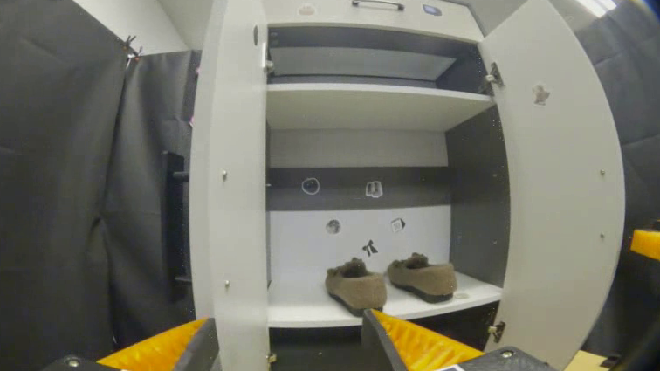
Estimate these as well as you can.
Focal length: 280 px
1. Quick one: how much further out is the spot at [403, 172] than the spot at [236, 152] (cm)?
53.0 cm, approximately.
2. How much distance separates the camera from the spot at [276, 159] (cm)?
About 72.8 cm.
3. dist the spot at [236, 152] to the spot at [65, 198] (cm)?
My estimate is 87.5 cm.
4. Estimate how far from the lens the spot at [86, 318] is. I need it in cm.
Approximately 61.3 cm.
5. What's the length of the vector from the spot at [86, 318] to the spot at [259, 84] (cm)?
Estimated: 108.2 cm.
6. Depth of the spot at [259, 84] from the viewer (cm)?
Looks like 39.6 cm.
